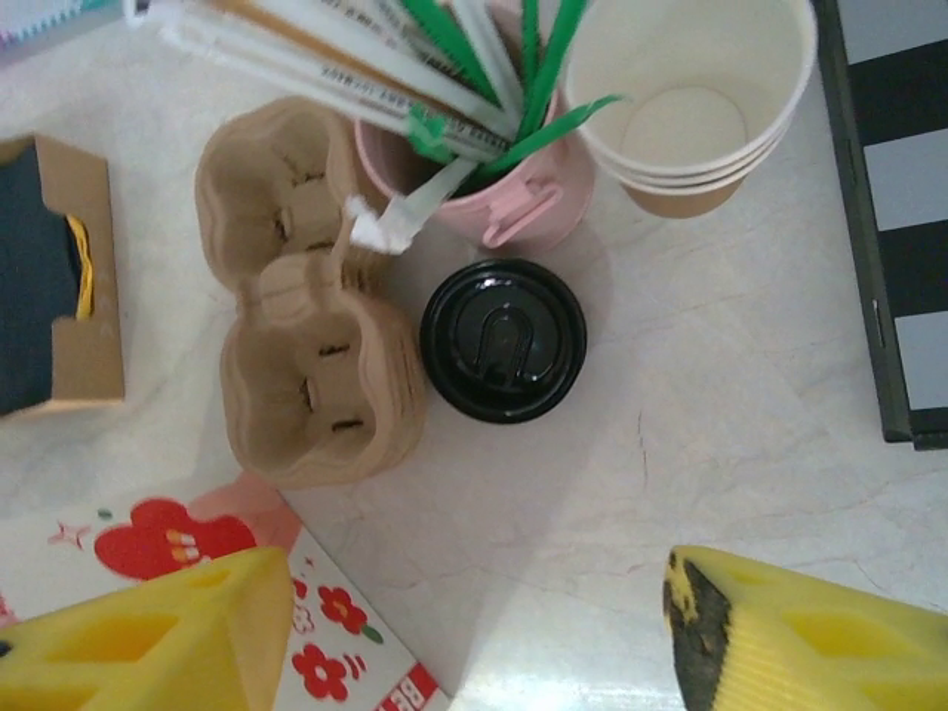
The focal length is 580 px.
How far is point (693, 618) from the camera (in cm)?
8.2
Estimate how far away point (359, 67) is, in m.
0.25
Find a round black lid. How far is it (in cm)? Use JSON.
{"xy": [504, 341], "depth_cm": 33.1}
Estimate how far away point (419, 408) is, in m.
0.32
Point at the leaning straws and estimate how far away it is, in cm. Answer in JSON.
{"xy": [296, 62], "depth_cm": 23.1}
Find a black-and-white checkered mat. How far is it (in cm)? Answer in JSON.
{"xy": [889, 222], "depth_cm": 25.9}
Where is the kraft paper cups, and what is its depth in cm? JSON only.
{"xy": [696, 104], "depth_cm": 29.9}
